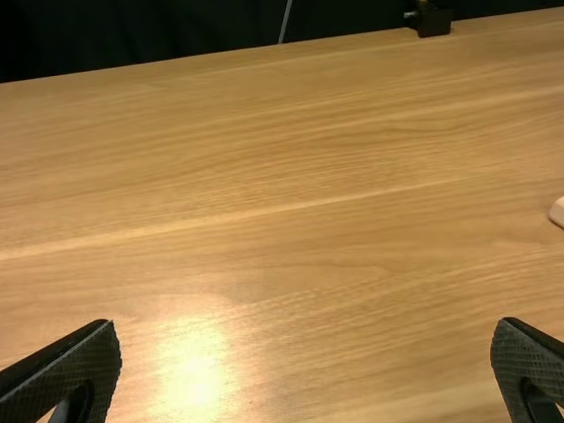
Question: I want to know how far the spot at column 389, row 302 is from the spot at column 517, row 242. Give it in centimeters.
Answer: Roughly 10.4 centimeters.

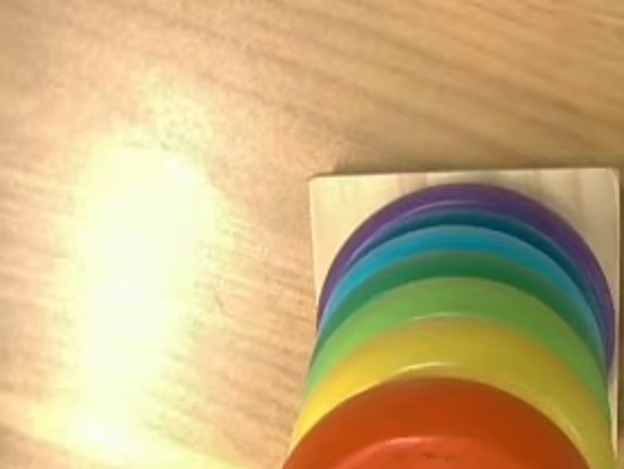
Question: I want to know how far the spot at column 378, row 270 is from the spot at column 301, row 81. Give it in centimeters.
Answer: Roughly 9.1 centimeters.

